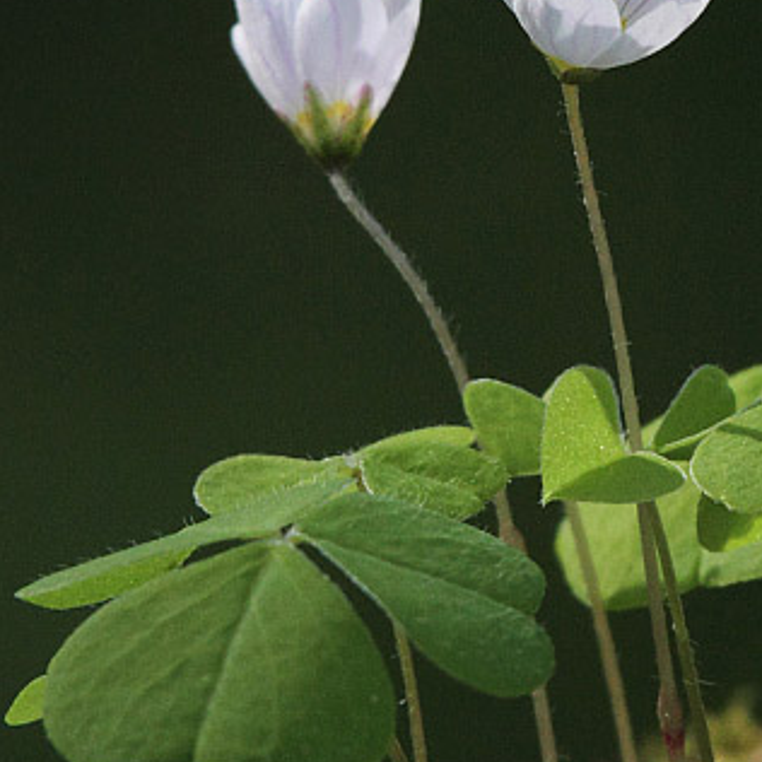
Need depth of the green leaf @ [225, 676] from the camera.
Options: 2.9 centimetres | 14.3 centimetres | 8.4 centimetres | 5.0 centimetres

14.3 centimetres

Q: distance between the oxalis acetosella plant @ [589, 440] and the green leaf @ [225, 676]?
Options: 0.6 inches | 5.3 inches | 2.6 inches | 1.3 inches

1.3 inches

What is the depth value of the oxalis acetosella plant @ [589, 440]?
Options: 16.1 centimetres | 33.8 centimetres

16.1 centimetres

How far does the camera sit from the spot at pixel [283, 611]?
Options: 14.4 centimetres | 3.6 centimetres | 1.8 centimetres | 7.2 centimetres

14.4 centimetres

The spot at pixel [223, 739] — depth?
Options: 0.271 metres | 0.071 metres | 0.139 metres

0.139 metres

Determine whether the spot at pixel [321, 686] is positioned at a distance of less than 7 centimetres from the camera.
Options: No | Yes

No

